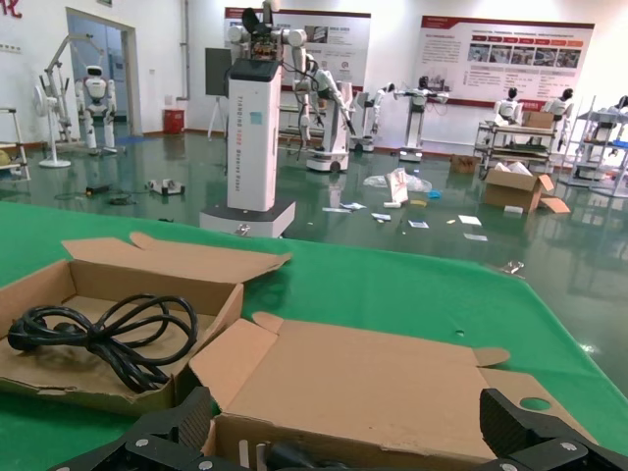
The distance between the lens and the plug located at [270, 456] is 0.26m.
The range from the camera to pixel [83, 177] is 4.44m.
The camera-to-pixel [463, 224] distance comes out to 3.76m.
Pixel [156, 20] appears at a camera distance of 6.40m.
